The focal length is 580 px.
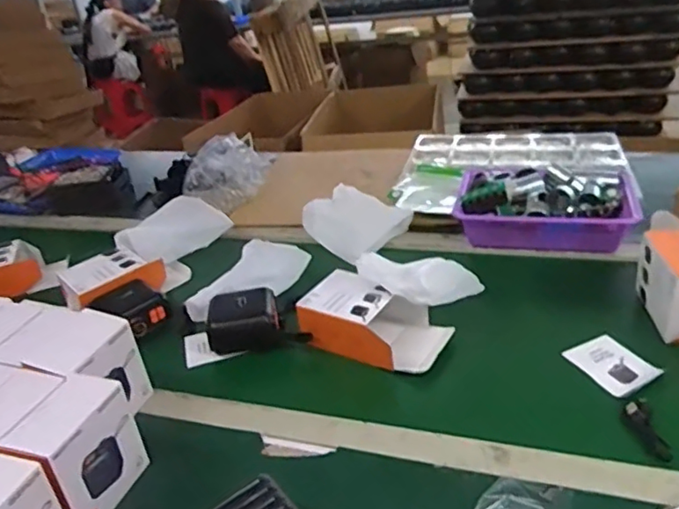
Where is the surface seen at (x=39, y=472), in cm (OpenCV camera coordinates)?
(-25.3, 18.3, 50.0)

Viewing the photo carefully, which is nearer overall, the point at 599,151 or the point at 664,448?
the point at 664,448

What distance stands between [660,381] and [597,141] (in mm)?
789

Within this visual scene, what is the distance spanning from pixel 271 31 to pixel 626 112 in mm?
1633

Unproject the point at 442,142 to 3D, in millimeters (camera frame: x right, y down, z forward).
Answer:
(247, -268, 1366)

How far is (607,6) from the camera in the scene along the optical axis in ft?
7.459

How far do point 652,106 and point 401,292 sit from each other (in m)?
2.209

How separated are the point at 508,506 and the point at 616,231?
497 millimetres

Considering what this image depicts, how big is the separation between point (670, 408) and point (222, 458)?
1.580ft

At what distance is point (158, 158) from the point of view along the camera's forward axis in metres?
1.548

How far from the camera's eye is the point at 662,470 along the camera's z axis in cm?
54.3

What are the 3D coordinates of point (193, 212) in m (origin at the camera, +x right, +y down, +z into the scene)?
(-0.272, -0.079, 1.075)

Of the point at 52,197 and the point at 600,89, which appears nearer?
the point at 52,197

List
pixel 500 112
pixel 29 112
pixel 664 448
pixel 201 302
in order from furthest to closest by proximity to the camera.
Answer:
pixel 500 112, pixel 29 112, pixel 201 302, pixel 664 448

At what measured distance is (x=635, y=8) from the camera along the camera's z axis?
223.4cm

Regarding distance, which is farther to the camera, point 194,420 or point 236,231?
point 236,231

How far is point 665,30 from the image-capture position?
2257mm

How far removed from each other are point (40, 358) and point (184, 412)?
172 mm

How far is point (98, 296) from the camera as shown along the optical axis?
2.870ft

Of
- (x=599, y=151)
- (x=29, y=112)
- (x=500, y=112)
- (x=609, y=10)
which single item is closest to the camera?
(x=599, y=151)

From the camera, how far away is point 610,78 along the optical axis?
238.4 cm

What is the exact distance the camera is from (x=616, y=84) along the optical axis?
94.03 inches

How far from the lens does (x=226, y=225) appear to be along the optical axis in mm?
1077
